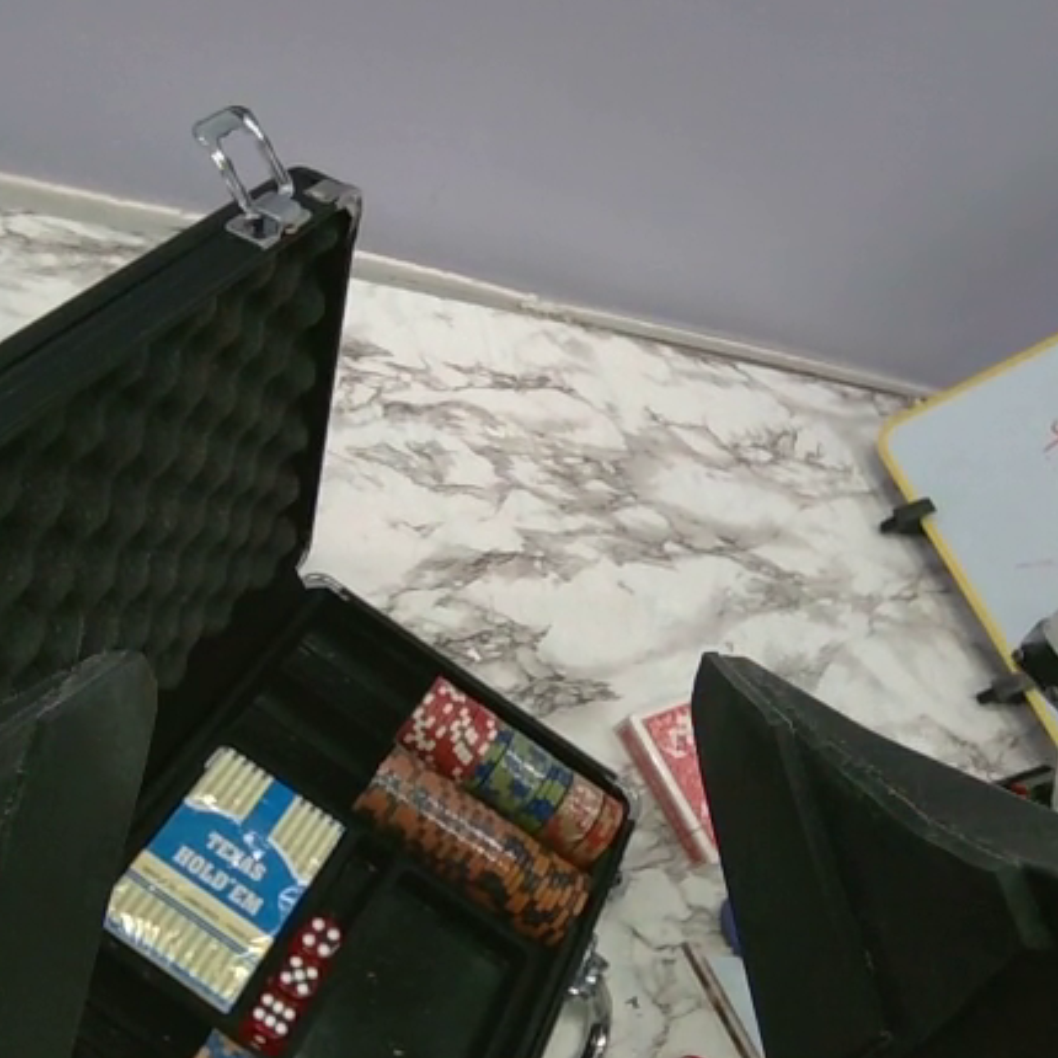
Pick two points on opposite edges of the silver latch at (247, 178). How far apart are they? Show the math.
Physical span ≈ 4.1 cm
Edge pixels: (218, 114), (277, 242)
Span in pixels = √((277 − 218)² + (242 − 114)²) = 141 px
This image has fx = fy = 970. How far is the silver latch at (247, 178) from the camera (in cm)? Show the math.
Depth = focal length × physical span ÷ span in pixels = 970 × 4.1 ÷ 141 = 28.2 cm
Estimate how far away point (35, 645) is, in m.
0.31
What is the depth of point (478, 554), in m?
0.59
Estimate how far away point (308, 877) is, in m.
0.41
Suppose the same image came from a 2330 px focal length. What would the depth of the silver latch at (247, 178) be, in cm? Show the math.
Depth = focal length × physical span ÷ span in pixels = 2330 × 4.1 ÷ 141 = 67.8 cm
